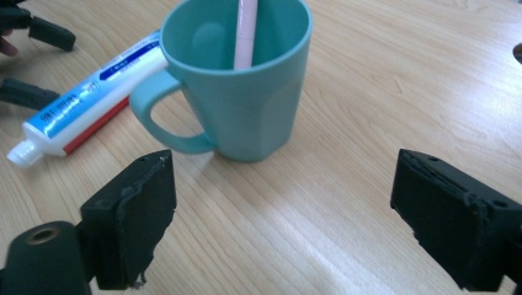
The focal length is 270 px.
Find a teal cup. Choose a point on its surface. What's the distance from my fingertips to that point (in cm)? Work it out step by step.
Where the fingertips would meet: at (281, 162), depth ≈ 11.2 cm
Teal cup: at (244, 101), depth ≈ 14.7 cm
Ahead = object depth − fingertip depth = 14.7 − 11.2 = 3.5 cm
Right of the fingertips ≈ -1.8 cm
Down from the fingertips ≈ -3.2 cm
Straight-line distance = √(ahead² + right² + down²) = √(3.5² + (-1.8)² + (-3.2)²) = 5.1 cm
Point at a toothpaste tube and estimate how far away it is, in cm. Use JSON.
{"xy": [62, 125], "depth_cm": 21.2}
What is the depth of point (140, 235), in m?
0.07
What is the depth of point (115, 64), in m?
0.25
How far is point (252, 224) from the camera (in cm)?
19.0
